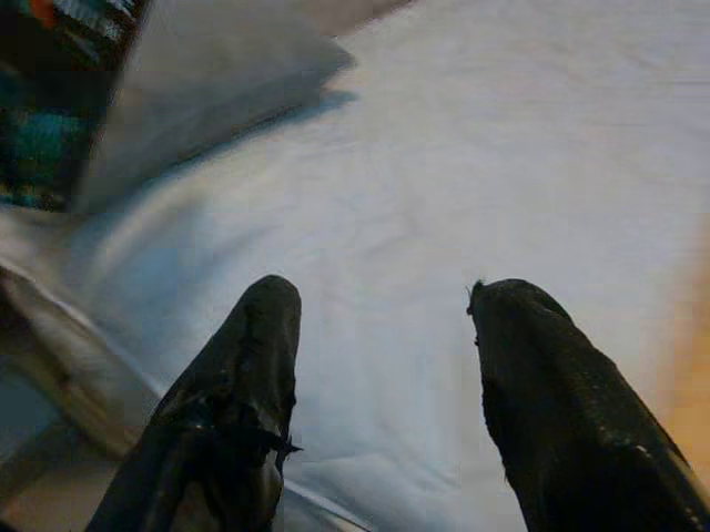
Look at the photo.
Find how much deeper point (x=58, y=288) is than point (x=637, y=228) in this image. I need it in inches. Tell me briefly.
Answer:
Something like 3.0in.
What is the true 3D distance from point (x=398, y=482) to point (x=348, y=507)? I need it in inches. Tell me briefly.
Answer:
1.8in or so.
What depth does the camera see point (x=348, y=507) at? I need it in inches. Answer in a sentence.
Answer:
I'd estimate 11.6in.
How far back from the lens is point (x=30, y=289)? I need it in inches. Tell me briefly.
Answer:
About 18.5in.
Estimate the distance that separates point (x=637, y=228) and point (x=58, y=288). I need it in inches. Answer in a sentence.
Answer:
It comes to 20.9in.
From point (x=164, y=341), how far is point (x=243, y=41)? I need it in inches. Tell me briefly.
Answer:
roughly 12.8in
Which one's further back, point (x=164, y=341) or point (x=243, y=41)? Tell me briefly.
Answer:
Farther: point (x=243, y=41)
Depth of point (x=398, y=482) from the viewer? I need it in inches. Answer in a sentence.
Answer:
The depth is 10.7in.
